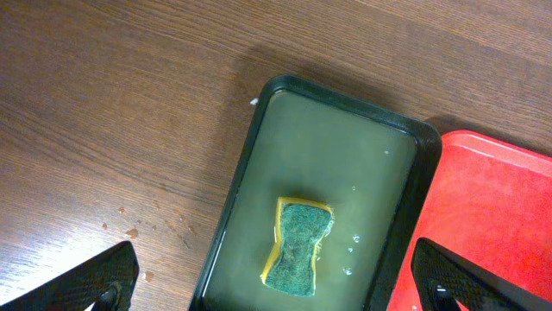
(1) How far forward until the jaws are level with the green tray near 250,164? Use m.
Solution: 0.203
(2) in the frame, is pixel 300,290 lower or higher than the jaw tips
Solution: lower
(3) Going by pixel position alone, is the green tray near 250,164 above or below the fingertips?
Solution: above
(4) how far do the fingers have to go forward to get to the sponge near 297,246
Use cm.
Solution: 5.1
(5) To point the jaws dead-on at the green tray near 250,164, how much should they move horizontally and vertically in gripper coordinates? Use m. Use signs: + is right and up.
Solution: [-0.029, -0.072]
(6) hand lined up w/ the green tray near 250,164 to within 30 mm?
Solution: nope
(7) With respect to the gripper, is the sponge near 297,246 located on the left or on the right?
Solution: right
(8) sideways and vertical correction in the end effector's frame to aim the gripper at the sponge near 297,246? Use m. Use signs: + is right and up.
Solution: [0.013, -0.045]
